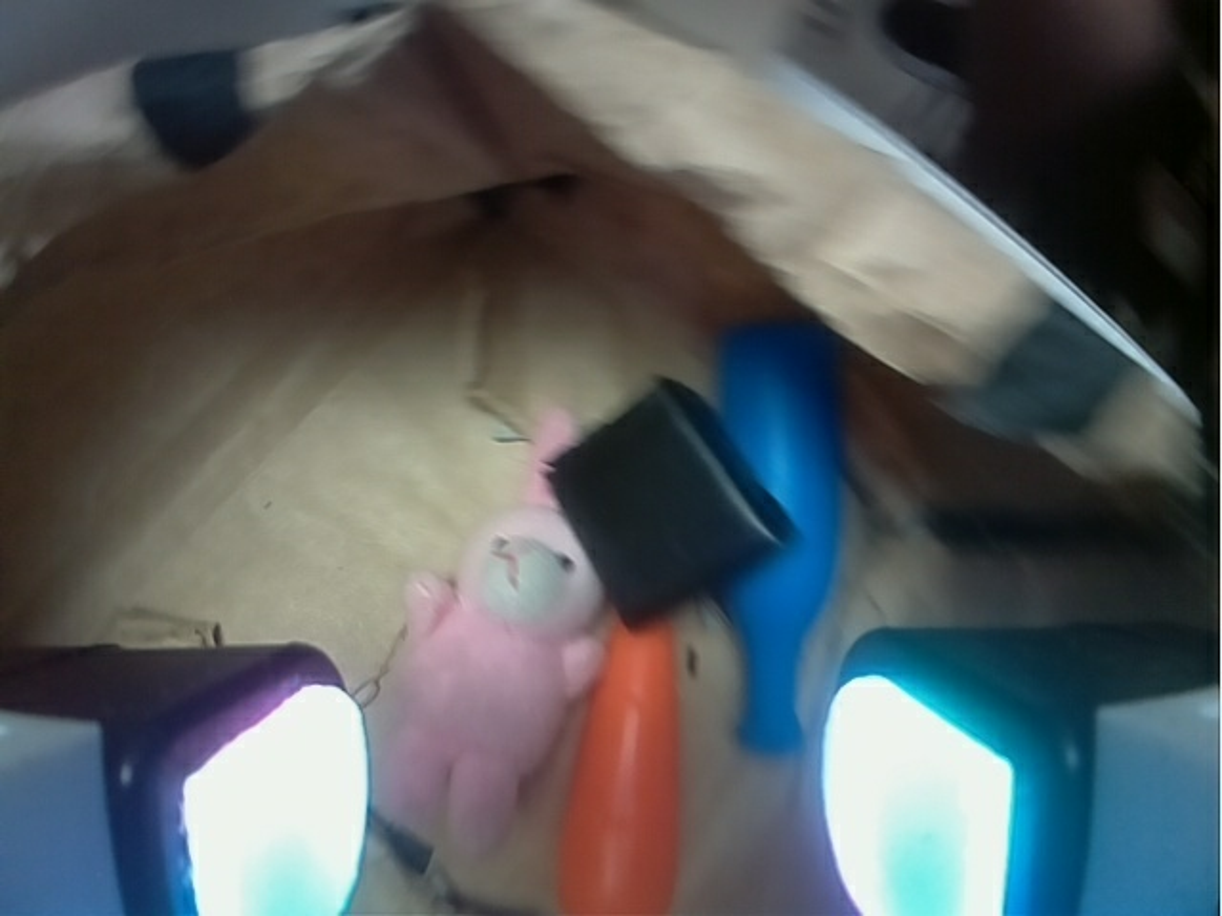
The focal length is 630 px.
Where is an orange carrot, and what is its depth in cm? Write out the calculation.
Location: (621, 783)
Endpoints: (573, 769), (678, 769)
Apparent span = 678 - 573 = 105 px
Physical span ≈ 2.6 cm
Distance = focal length * physical span / apparent span = 630 * 2.6 / 105 = 15.6 cm
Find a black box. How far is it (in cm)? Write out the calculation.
Location: (667, 500)
Endpoints: (603, 424), (722, 590)
Apparent span = sqrt((722 - 603)^2 + (590 - 424)^2) = 204 px
Physical span ≈ 4.8 cm
Distance = focal length * physical span / apparent span = 630 * 4.8 / 204 = 14.8 cm
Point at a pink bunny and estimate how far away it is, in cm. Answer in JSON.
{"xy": [501, 670], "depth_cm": 14.3}
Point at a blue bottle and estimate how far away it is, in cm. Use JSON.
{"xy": [795, 439], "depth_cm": 15.8}
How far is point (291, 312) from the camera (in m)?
0.173
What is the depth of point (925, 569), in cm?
16.6
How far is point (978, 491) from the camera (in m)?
0.148
